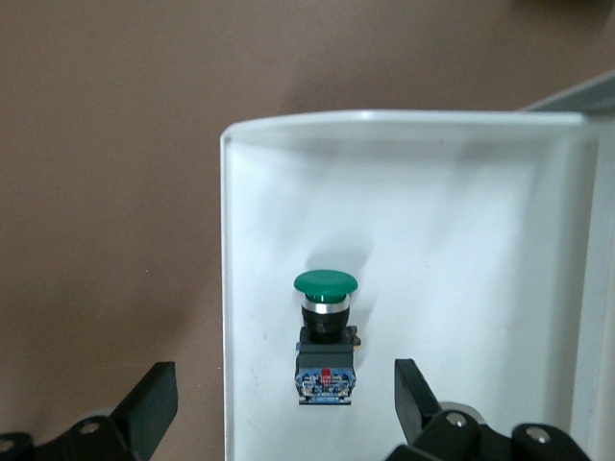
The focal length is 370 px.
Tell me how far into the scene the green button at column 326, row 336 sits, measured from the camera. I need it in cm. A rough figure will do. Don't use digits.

twenty-two centimetres

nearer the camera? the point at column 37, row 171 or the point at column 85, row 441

the point at column 85, row 441

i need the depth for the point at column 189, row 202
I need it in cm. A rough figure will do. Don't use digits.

thirty-two centimetres

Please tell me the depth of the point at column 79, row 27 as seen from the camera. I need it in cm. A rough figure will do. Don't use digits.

thirty centimetres

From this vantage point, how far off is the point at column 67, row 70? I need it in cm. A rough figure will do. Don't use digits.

thirty-one centimetres

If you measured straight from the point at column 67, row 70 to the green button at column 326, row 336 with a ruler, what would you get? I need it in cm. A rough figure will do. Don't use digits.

thirty centimetres

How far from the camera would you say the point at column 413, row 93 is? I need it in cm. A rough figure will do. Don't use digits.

thirty-one centimetres

